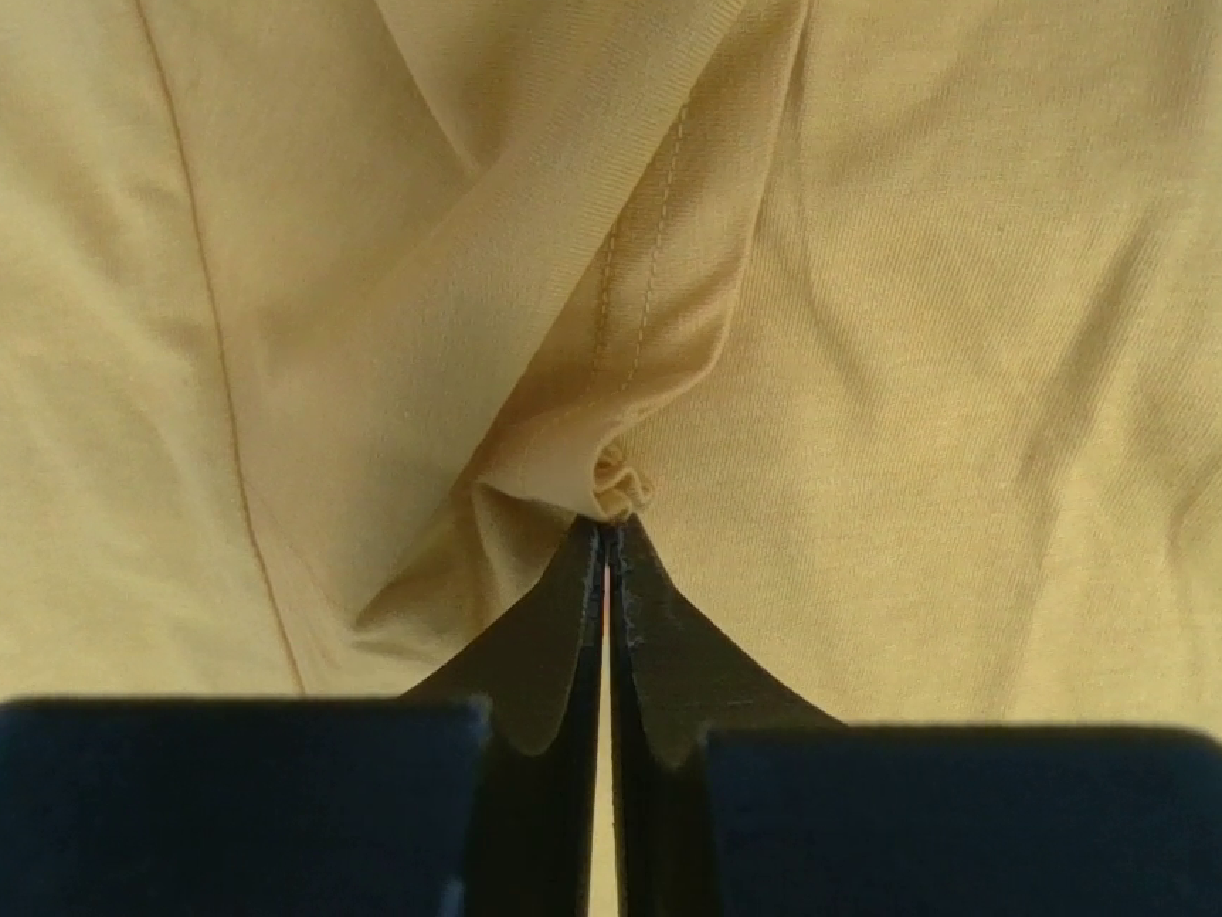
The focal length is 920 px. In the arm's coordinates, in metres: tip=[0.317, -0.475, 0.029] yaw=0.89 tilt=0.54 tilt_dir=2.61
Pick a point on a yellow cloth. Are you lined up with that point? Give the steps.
Yellow cloth: at (299, 238)
Where the gripper would land: (614, 500)
Error right in the picture ≈ -0.051 m
Error up in the picture ≈ 0.044 m
Picture right, in the arm's axes = (cos(yaw), sin(yaw)) = (cos(0.89), sin(0.89)) = (0.629, 0.777)
Picture up, in the arm's axes = (-sin(yaw), cos(yaw)) = (-0.777, 0.629)
Move = error right × picture right + error up × picture up = -0.051 × (0.629, 0.777) + 0.044 × (-0.777, 0.629) = (-0.066, -0.012) m
Goal = tip + move = (0.317, -0.475) + (-0.066, -0.012) = (0.251, -0.487) m
Distance to move = √((-0.066)² + (-0.012)²) = 0.067 m
Lined up (within 0.02 m)? 0.067 ≥ 0.02, so no
